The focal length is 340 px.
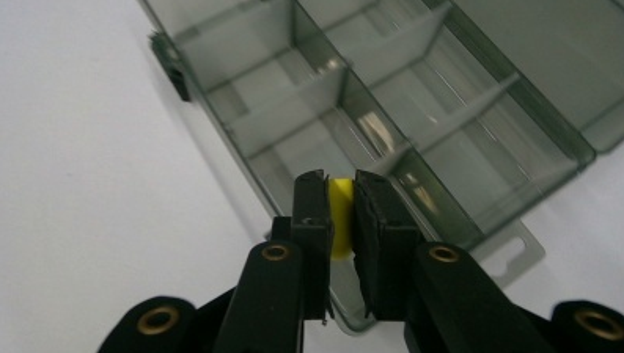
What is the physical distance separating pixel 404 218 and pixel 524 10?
21.7cm

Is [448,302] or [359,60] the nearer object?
[448,302]

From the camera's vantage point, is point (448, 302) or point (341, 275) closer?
point (448, 302)

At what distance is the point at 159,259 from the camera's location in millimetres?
170

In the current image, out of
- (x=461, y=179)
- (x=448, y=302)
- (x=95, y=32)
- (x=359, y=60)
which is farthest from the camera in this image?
(x=95, y=32)

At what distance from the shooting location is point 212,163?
0.185 meters

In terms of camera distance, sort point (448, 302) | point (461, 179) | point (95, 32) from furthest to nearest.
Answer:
point (95, 32), point (461, 179), point (448, 302)

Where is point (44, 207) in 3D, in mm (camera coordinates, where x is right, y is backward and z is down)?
(-141, -177, 17)

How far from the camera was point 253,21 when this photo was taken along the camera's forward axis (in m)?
0.168

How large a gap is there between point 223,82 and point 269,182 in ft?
0.218

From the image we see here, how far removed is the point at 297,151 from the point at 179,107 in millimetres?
74

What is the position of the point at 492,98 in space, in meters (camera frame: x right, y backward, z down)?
(0.086, -0.163, -0.037)

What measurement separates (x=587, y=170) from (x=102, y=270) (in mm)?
260

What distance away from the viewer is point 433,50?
0.671 feet

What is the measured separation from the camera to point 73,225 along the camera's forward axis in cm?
17.4

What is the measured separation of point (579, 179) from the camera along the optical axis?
0.186 meters

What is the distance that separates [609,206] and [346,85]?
0.153 m

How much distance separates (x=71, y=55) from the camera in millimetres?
204

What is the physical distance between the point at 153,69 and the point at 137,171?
0.212 feet

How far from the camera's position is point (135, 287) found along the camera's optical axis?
166 millimetres

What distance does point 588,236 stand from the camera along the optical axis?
0.178 m

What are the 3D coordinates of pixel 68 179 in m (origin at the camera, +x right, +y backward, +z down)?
(-0.132, -0.181, 0.002)

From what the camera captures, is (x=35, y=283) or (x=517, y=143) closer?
(x=35, y=283)
